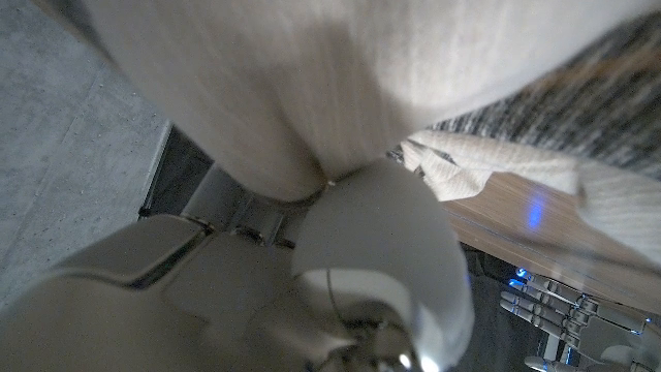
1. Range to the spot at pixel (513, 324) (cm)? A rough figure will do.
about 89 cm
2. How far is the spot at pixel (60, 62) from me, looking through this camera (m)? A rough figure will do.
about 0.37 m
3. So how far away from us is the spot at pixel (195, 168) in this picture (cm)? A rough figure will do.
about 74 cm
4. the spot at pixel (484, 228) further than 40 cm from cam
yep
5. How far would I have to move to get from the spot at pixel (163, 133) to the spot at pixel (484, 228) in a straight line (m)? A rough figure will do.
about 0.90 m
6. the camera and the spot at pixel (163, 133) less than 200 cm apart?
yep
